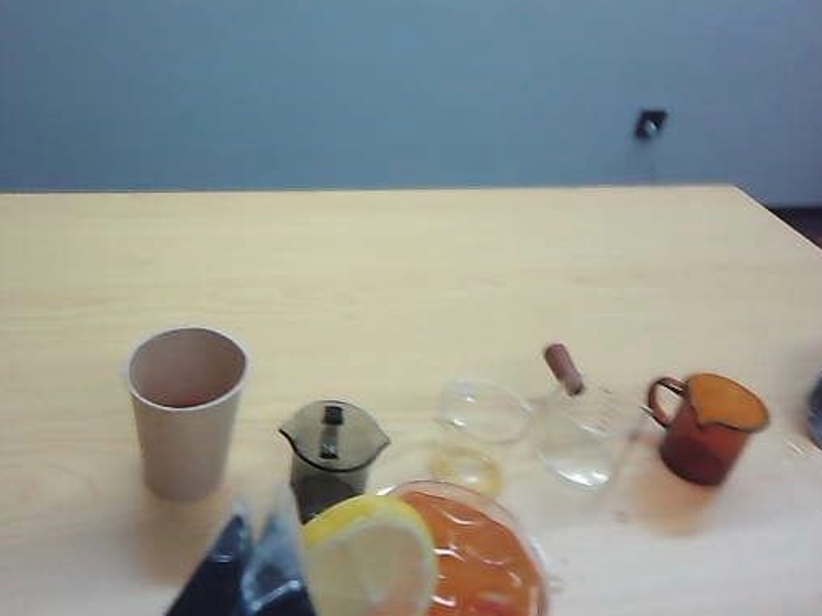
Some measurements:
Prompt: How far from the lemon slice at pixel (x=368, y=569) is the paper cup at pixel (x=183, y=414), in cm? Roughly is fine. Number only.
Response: 23

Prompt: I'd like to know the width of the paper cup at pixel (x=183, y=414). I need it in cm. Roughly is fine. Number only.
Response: 6

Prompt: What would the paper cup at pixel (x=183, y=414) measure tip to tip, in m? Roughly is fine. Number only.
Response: 0.11

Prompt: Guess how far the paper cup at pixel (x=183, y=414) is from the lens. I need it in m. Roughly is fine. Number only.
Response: 0.42

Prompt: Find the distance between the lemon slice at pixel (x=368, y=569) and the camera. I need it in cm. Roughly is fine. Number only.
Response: 22

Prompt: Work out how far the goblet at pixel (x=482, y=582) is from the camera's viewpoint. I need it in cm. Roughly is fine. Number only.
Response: 24

